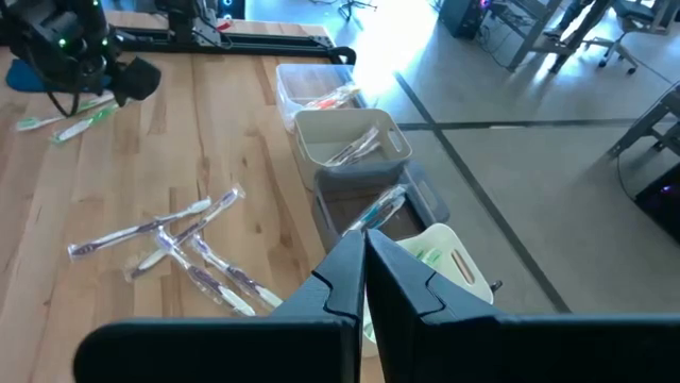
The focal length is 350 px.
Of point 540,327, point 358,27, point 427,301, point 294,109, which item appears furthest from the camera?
point 358,27

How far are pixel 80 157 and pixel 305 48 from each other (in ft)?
1.92

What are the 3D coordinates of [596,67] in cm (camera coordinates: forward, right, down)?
(368.9, 280.4, -129.6)

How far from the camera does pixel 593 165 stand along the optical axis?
245.0 centimetres

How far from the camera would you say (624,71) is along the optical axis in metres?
3.78

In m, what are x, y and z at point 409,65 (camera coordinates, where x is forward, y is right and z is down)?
(2.859, 0.601, -1.013)

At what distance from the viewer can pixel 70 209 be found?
492 mm

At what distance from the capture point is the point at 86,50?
0.46m

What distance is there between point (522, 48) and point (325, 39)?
9.422 feet

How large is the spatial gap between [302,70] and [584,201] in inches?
85.26

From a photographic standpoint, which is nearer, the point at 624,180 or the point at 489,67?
the point at 624,180

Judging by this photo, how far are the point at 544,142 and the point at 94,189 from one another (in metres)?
2.77

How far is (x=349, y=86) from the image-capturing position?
778 mm

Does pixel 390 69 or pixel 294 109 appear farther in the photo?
pixel 390 69

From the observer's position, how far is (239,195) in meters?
0.57

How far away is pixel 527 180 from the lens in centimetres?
217.5

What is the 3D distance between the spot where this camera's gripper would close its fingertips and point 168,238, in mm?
455

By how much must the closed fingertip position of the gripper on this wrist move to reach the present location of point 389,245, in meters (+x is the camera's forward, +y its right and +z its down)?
(-0.017, 0.003, -0.003)

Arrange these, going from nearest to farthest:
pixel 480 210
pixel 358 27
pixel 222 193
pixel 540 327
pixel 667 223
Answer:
1. pixel 540 327
2. pixel 222 193
3. pixel 480 210
4. pixel 667 223
5. pixel 358 27

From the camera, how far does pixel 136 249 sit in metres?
0.48

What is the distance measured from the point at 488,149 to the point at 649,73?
3124 millimetres

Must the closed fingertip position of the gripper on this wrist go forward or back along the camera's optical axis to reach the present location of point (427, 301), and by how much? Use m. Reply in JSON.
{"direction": "back", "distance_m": 0.046}

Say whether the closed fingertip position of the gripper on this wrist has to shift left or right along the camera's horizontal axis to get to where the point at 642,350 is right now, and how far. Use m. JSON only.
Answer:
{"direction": "right", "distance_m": 0.021}

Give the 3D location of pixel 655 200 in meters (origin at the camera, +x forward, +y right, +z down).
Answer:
(2.172, 2.022, 0.082)

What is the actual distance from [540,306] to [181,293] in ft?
5.38

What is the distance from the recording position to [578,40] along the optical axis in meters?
3.26

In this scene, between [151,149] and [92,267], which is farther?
[151,149]
